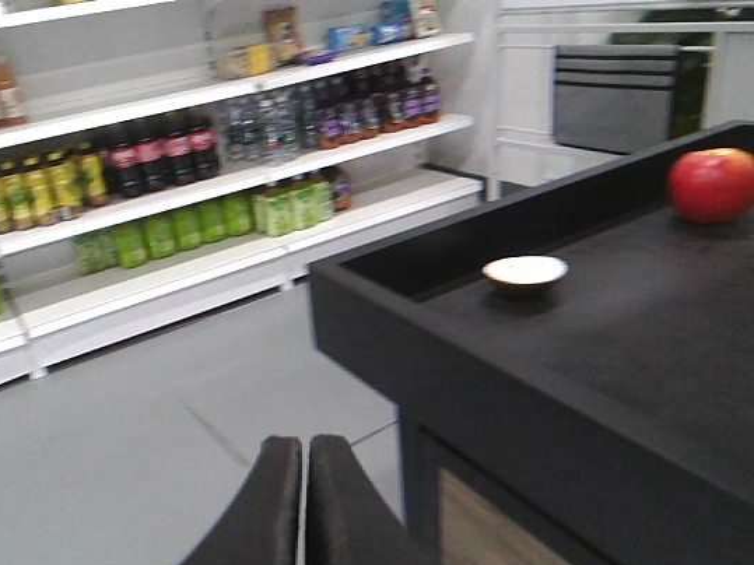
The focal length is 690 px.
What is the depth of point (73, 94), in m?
2.398
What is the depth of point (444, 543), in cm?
79.3
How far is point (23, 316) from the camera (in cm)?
229.5
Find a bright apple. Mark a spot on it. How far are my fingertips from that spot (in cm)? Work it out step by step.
Where the fingertips would meet: pixel (302, 487), depth: about 12.0 cm
Bright apple: pixel (708, 181), depth: about 80.6 cm
Forward = object depth - fingertip depth = 80.6 - 12.0 = 68.6 cm
Right of the fingertips: about 47.1 cm
Down from the fingertips: about -18.6 cm
Total distance = sqrt(forward^2 + right^2 + down^2) = sqrt(68.6^2 + 47.1^2 + (-18.6)^2) = 85.3 cm
